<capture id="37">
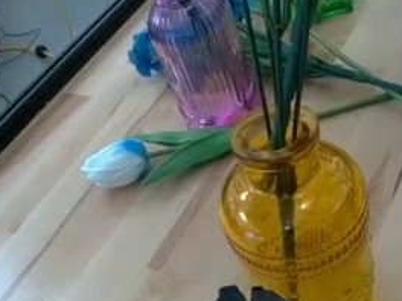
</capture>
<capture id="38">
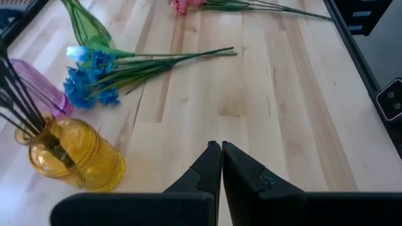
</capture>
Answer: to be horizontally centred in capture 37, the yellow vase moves left.
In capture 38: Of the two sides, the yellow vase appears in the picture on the left.
